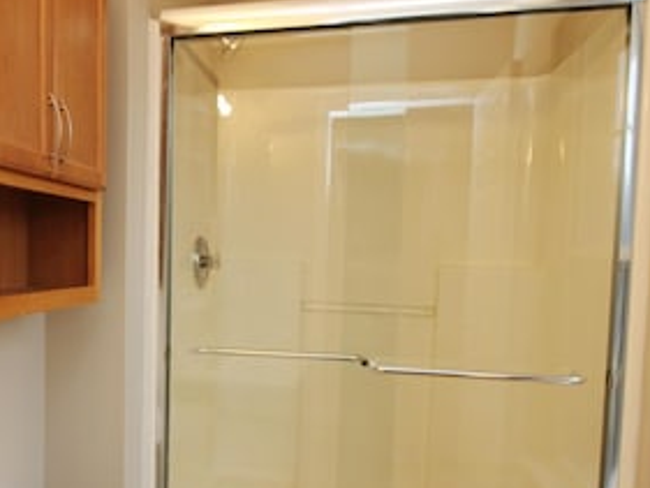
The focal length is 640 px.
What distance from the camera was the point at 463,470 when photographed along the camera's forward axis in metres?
2.33

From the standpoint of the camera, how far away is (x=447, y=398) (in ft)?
7.68

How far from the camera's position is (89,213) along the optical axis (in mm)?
1465

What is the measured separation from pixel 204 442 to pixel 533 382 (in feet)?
3.37

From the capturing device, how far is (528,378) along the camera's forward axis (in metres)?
2.15

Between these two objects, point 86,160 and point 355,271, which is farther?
point 355,271

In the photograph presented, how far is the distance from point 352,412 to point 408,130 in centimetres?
98

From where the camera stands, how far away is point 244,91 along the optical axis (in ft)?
7.15

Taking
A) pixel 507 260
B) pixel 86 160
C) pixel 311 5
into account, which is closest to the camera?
pixel 86 160

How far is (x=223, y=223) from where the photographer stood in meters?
2.20

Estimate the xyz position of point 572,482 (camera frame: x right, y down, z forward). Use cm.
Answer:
(67, 68, 198)

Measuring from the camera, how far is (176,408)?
6.22 ft

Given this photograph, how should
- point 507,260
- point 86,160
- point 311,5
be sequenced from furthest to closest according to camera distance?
point 507,260 > point 311,5 > point 86,160

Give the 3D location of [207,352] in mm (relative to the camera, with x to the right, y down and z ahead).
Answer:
(-390, 358, 2072)

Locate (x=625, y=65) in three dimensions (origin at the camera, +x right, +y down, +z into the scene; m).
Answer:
(0.68, -0.41, 1.84)

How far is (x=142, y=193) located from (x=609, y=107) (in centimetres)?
122

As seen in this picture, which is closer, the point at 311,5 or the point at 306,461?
the point at 311,5

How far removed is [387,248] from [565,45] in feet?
2.45

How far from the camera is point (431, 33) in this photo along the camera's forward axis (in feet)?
6.67

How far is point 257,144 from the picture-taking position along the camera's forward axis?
2.29 meters

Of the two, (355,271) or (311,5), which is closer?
(311,5)

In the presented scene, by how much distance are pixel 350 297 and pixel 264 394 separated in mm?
448

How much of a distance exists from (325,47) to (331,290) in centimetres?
79
